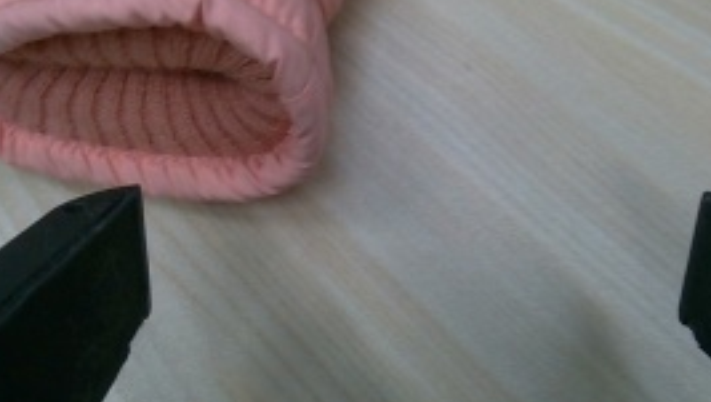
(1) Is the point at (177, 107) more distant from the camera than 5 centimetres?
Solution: Yes
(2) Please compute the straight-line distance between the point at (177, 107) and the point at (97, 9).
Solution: About 3.4 centimetres
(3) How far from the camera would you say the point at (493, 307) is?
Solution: About 12.1 centimetres
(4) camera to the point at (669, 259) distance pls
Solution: About 12.1 centimetres
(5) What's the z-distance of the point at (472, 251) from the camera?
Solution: About 12.5 centimetres
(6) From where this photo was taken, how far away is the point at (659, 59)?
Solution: About 13.9 centimetres
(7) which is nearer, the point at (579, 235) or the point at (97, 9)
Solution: The point at (97, 9)
